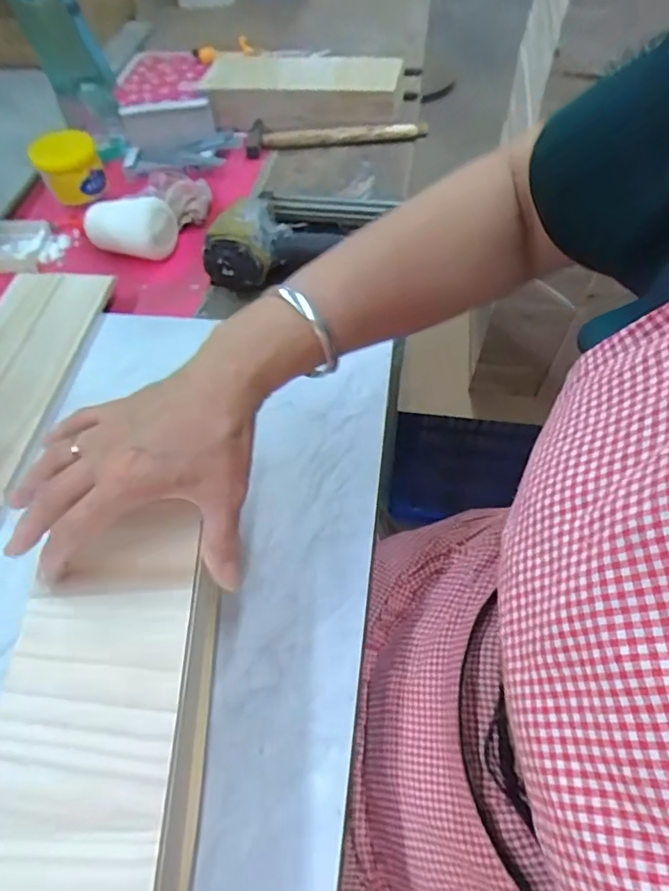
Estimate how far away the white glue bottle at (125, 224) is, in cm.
60.5
